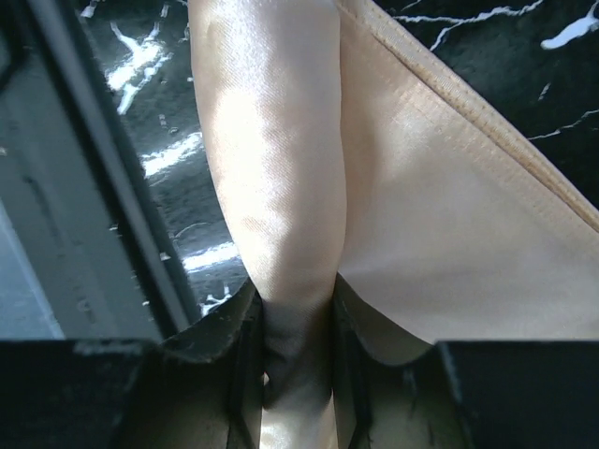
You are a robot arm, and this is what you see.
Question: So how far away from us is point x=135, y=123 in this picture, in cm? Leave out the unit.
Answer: 18.3

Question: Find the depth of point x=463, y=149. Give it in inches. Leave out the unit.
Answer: 4.5

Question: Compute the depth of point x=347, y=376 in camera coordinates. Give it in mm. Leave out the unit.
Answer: 83

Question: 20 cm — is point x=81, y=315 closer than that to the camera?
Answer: nope

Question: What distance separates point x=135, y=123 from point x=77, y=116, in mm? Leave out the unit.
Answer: 49

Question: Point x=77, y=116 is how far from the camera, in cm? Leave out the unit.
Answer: 20.4

